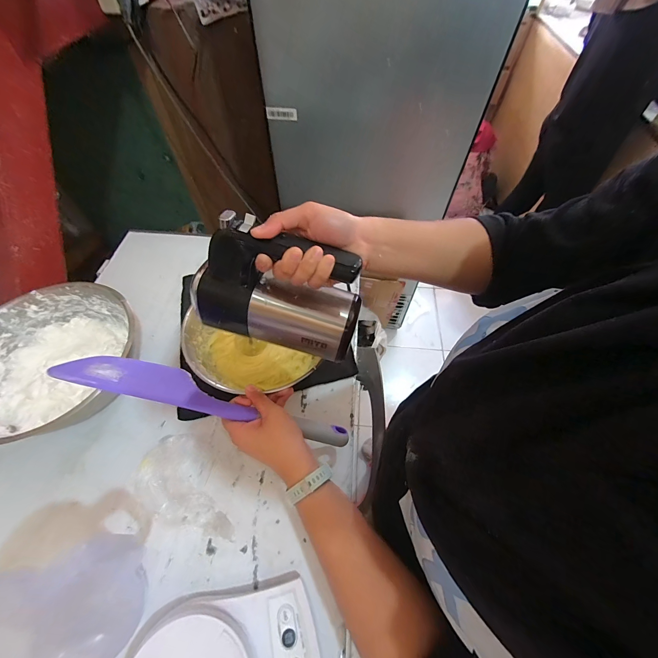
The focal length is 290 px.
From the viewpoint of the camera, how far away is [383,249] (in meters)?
0.313

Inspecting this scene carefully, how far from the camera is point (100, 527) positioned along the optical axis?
36.3cm

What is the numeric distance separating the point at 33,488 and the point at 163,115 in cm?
113.7

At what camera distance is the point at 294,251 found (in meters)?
0.278

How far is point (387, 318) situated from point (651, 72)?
44.05 inches

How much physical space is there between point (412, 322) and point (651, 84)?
1063 mm

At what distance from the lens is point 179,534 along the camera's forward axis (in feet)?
1.210

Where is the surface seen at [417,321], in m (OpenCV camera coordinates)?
(0.428, -0.037, 1.428)

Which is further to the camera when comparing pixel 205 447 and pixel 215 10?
pixel 215 10

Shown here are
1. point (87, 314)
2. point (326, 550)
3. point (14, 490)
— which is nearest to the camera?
point (326, 550)

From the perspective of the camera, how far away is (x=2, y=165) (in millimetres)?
494

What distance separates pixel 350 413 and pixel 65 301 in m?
0.496

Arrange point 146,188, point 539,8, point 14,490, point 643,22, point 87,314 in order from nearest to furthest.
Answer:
1. point 14,490
2. point 87,314
3. point 643,22
4. point 146,188
5. point 539,8

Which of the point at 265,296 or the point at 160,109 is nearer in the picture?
the point at 265,296

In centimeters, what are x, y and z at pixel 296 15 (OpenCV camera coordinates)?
(-6.2, -60.3, 56.7)

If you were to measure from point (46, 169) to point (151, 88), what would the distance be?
58.4 cm

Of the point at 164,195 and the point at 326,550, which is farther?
the point at 164,195

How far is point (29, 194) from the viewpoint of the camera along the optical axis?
542mm

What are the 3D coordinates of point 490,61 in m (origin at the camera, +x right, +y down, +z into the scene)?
(0.349, -0.577, 0.636)

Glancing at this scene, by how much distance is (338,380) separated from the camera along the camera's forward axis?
1.621 ft

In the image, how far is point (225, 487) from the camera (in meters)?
0.402

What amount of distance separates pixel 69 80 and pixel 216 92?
42.6 centimetres

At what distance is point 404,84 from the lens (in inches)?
27.10
